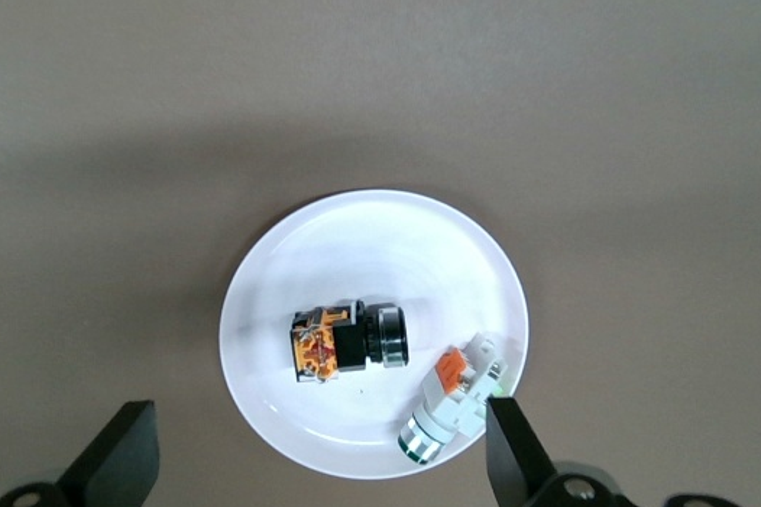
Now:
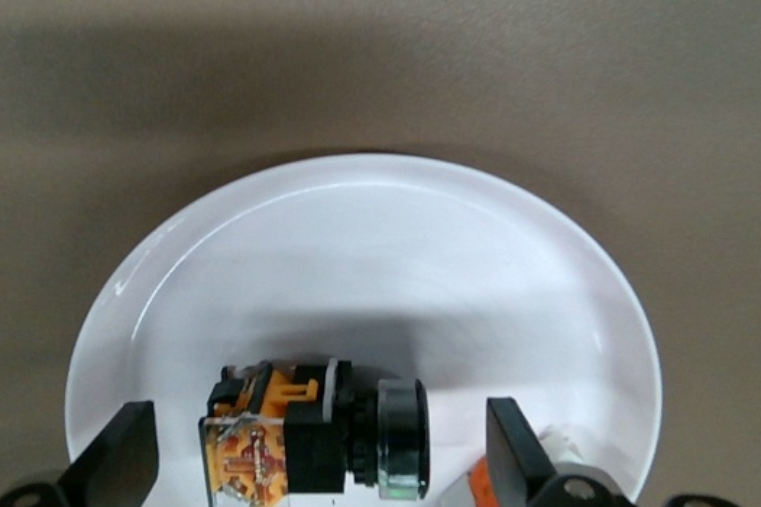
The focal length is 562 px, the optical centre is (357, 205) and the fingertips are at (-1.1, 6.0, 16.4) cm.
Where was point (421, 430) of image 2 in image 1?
[402, 329]
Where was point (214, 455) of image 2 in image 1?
[298, 349]
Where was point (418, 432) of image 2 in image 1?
[400, 330]
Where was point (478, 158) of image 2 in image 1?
[419, 188]
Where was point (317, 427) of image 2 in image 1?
[349, 327]
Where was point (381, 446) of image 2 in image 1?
[382, 339]
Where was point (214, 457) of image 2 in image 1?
[298, 350]
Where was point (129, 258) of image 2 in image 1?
[250, 253]
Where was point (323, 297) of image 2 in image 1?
[346, 267]
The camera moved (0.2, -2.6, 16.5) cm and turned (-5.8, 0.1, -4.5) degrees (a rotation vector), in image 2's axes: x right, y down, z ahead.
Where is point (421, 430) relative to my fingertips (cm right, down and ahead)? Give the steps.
Same point in image 1: (402, 329)
Lens distortion: small
Corrected for the turn = (402, 329) rotated by (5.8, -0.1, 4.5) degrees = (393, 274)
Disparity in y = 274 - 430 = -156 px
Pixels from centre = 274 - 205 = 69 px
Depth = (focal length × move down - pixels from centre × move ahead) / disparity = (562 × (-2.6) - 69 × 16.5) / (-156) = (-1461.2 - 1138.5) / (-156) = -2599.7 / (-156) = 16.7 cm
Right of the camera = (x - centre x) × depth / focal length = (421 - 357) × 16.7 / 562 = 1.9 cm
Down from the camera = (y - centre y) × depth / focal length = (430 - 205) × 16.7 / 562 = 6.7 cm
From the fingertips = (right, down, depth) - fingertips = (1.9, 6.7, 16.7) - (-1.1, 6.0, 16.4) = (3.0, 0.7, 0.3) cm
Would closing now pinch that exact spot? maybe
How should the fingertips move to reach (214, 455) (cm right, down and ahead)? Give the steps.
Same point in image 1: (298, 349)
Lens distortion: small
Corrected for the turn = (298, 349) rotated by (5.8, -0.1, 4.5) degrees = (290, 285)
Disparity in y = 285 - 455 = -170 px
Pixels from centre = 285 - 205 = 80 px
Depth = (focal length × move down - pixels from centre × move ahead) / disparity = (562 × (-2.6) - 80 × 16.5) / (-170) = (-1461.2 - 1320) / (-170) = -2781.2 / (-170) = 16.4 cm
Right of the camera = (x - centre x) × depth / focal length = (214 - 357) × 16.4 / 562 = -4.2 cm
Down from the camera = (y - centre y) × depth / focal length = (455 - 205) × 16.4 / 562 = 7.3 cm
From the fingertips = (right, down, depth) - fingertips = (-4.2, 7.3, 16.4) - (-1.1, 6.0, 16.4) = (-3.1, 1.3, 0.0) cm
Would closing now pinch that exact spot? maybe
